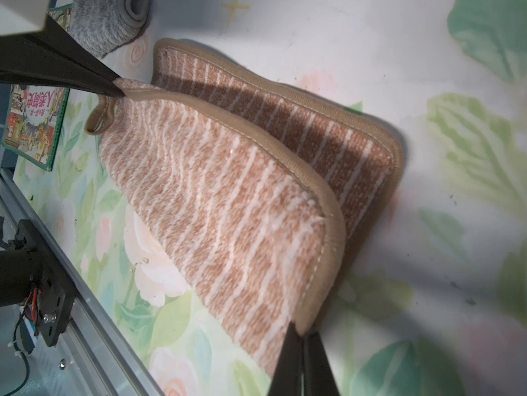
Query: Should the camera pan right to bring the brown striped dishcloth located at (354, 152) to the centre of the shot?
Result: yes
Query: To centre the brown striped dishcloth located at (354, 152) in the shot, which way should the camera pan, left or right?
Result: right
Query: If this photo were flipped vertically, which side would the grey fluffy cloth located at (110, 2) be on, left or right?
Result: left
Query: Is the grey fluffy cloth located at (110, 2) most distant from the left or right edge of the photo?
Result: right
